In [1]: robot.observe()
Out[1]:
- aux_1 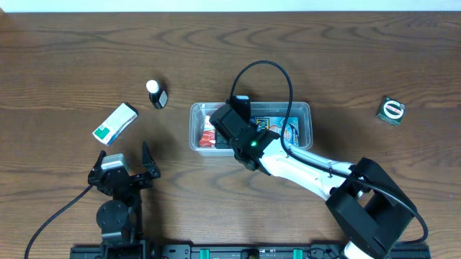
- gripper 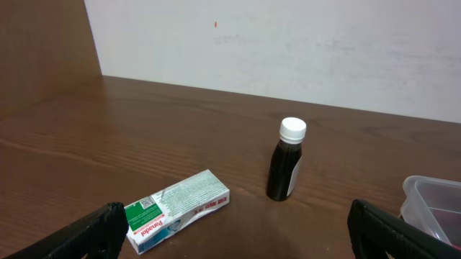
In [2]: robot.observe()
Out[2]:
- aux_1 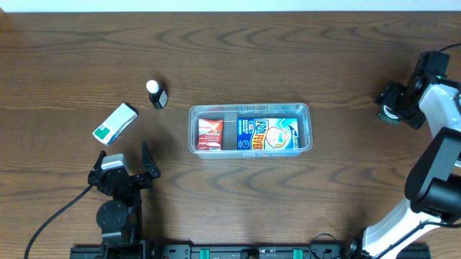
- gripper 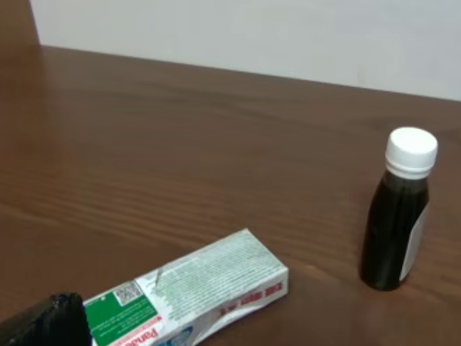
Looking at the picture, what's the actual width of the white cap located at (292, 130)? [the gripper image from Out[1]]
About 1.2 inches
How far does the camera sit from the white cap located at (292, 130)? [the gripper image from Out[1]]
About 10.5 inches
